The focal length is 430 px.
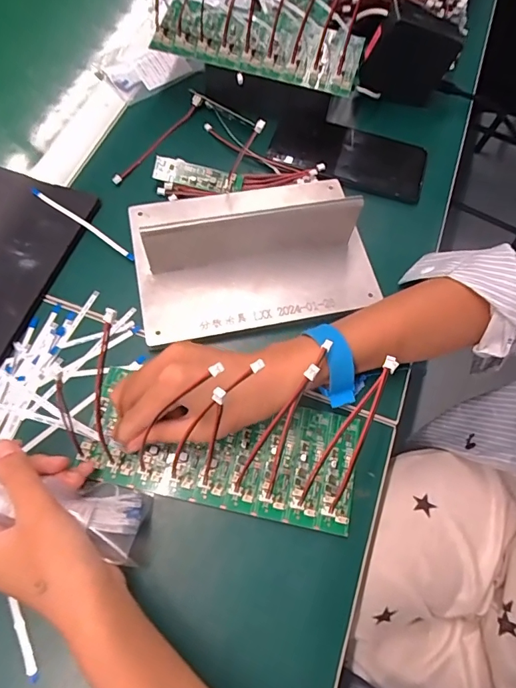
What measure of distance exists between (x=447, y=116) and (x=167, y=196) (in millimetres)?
318

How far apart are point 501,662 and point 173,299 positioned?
406mm

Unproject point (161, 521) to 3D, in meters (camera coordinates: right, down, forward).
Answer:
(-0.067, 0.123, 0.302)

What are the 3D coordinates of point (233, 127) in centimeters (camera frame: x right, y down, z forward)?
(-2.6, -22.2, 44.6)

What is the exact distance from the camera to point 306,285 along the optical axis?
376 mm

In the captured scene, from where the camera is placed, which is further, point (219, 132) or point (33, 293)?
point (219, 132)

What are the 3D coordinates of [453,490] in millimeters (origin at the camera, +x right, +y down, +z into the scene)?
(184, 138, 409)

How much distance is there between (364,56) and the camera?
447 mm

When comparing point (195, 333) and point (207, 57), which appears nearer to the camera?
point (195, 333)

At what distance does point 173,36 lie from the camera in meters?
0.415

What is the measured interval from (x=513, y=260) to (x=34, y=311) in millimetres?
378

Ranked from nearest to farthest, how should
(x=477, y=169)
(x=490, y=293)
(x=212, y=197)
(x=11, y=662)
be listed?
(x=11, y=662) → (x=490, y=293) → (x=212, y=197) → (x=477, y=169)

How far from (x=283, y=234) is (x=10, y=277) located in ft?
0.752

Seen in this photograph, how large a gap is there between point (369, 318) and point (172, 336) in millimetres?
156

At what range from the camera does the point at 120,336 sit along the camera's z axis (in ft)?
1.167

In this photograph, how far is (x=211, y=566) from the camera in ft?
0.960

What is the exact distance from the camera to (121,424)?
288mm

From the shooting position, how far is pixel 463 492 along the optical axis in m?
0.409

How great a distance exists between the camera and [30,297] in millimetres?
354

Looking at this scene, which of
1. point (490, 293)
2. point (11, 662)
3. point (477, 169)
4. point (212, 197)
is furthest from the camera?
point (477, 169)

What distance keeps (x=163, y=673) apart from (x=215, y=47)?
19.25 inches

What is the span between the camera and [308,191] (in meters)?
0.416
